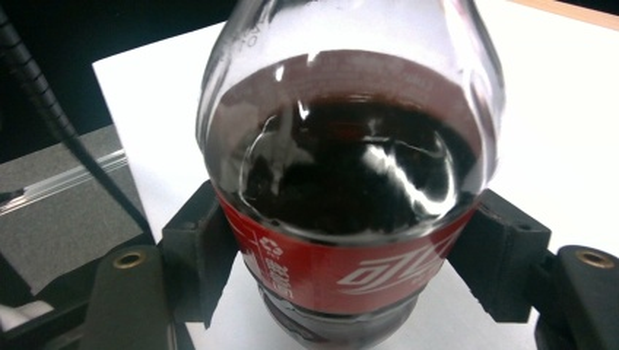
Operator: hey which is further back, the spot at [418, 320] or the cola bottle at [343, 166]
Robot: The spot at [418, 320].
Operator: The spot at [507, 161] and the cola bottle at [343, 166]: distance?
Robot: Approximately 21 centimetres.
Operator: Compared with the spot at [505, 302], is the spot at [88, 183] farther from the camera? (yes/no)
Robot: Yes.
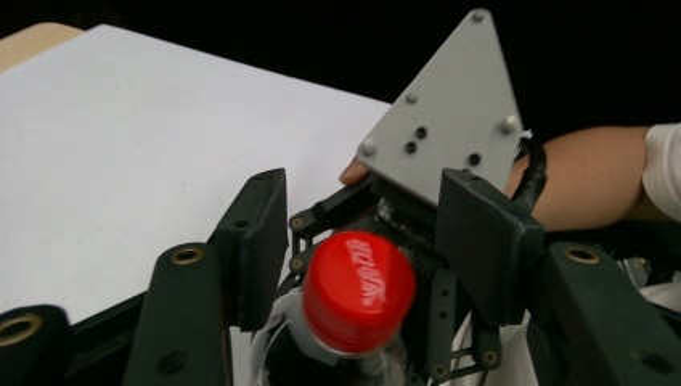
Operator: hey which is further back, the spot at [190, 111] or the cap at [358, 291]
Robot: The spot at [190, 111].
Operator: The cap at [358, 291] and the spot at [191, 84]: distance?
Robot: Approximately 44 centimetres.
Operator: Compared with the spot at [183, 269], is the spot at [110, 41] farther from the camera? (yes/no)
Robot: Yes.
